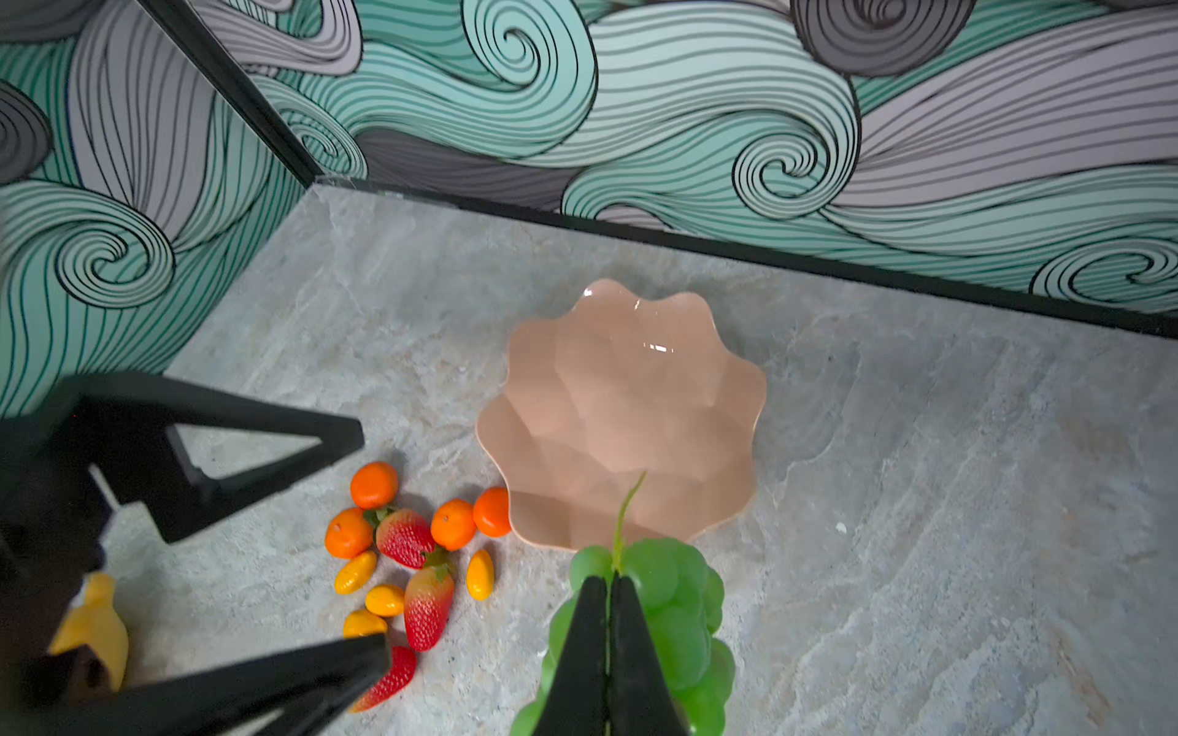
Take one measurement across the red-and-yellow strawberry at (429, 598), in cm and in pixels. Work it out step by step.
Real span ≈ 4.0 cm
Edges: (405, 593), (451, 604)
Span in the image = √((451 − 405)² + (604 − 593)²) = 47 px
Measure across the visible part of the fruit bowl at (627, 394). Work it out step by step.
Real span ≈ 24.0 cm
Edges: (489, 404), (753, 432)
Span in the image = √((753 − 489)² + (432 − 404)²) = 265 px
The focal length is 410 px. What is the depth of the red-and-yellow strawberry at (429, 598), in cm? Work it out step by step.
Distance from the camera = focal length × real span / span in the image = 410 × 4.0 / 47 = 34.9 cm
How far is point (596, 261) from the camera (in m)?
0.520
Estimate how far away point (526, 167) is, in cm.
54.3
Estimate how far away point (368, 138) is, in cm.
59.3
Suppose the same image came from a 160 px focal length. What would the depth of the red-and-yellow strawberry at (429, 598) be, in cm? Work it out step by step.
Distance from the camera = focal length × real span / span in the image = 160 × 4.0 / 47 = 13.6 cm
